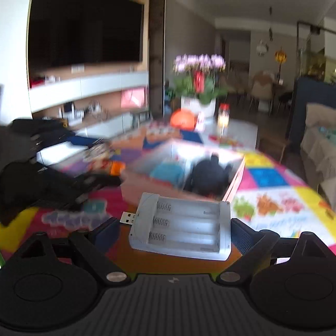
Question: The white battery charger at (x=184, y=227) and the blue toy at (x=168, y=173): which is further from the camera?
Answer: blue toy

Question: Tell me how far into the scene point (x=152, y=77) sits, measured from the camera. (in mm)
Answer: 2731

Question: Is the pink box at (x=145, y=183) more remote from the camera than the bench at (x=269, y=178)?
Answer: No

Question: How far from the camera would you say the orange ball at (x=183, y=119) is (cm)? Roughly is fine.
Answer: 105

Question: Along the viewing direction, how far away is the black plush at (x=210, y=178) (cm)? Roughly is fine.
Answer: 37

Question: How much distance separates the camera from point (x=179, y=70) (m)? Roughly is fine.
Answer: 1.22

